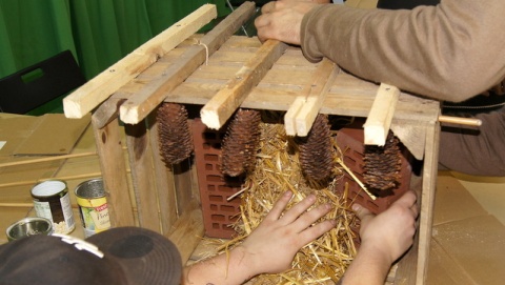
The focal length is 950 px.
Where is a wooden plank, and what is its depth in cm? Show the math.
Pixel: (135, 63)
Edges: (65, 113), (215, 6)
Apparent size = √((215 - 65)² + (113 - 6)²) = 184 px
True size ≈ 34.1 cm
Distance = focal length × true size / apparent size = 950 × 34.1 / 184 = 176.1 cm
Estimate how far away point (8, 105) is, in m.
2.45
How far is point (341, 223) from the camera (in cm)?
194.1
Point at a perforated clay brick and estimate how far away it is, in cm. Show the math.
Pixel: (215, 183)
Edges: (199, 119), (225, 238)
Apparent size = √((225 - 199)² + (238 - 119)²) = 122 px
True size ≈ 25.9 cm
Distance = focal length × true size / apparent size = 950 × 25.9 / 122 = 201.7 cm
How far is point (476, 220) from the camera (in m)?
2.19
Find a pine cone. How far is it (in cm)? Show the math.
Pixel: (241, 143)
Edges: (231, 176), (250, 109)
Apparent size = √((250 - 231)² + (176 - 109)²) = 70 px
True size ≈ 12.2 cm
Distance = focal length × true size / apparent size = 950 × 12.2 / 70 = 165.6 cm
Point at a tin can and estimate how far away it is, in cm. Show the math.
Pixel: (93, 206)
Edges: (88, 180), (96, 232)
Apparent size = √((96 - 88)² + (232 - 180)²) = 53 px
True size ≈ 10.9 cm
Distance = focal length × true size / apparent size = 950 × 10.9 / 53 = 195.4 cm
